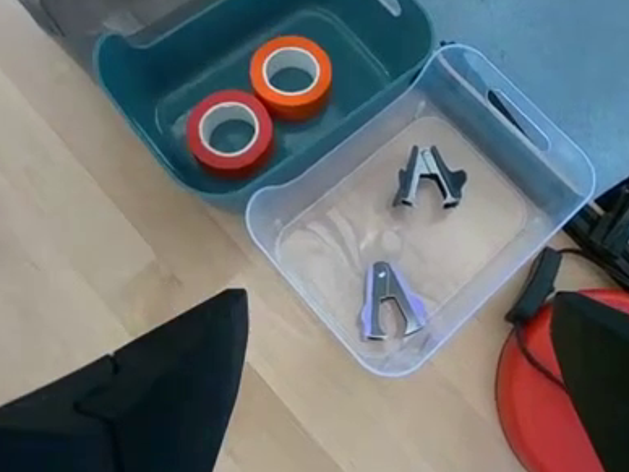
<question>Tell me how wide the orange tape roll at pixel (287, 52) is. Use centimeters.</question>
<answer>It's about 5.9 centimeters across.</answer>
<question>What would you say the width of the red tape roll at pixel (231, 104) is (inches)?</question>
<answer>Approximately 2.4 inches.</answer>
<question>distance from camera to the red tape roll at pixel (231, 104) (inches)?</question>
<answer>I'd say 15.1 inches.</answer>
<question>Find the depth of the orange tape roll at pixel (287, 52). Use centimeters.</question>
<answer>Around 40.1 centimeters.</answer>
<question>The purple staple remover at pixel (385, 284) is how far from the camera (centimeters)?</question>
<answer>Estimated at 37.4 centimeters.</answer>
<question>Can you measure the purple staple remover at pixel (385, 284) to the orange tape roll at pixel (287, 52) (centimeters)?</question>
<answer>approx 19.0 centimeters</answer>
